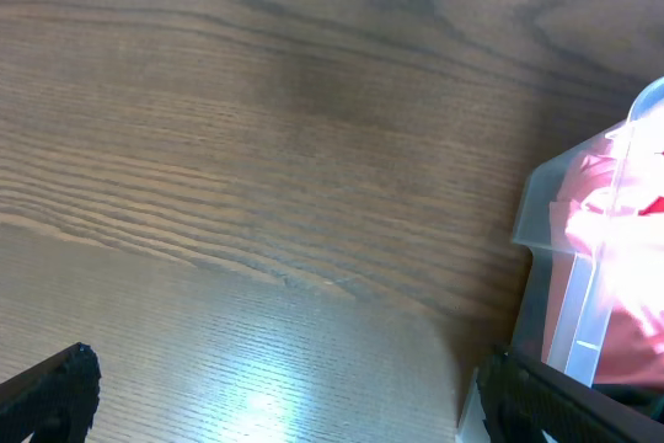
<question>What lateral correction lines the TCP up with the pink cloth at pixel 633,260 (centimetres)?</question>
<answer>20 centimetres to the right</answer>
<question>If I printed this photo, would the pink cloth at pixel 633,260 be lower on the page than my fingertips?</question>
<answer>no</answer>
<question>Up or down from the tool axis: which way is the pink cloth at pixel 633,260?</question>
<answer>down</answer>
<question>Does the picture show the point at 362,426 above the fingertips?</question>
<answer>no</answer>
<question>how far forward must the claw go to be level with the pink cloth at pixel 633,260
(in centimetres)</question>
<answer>12 centimetres</answer>
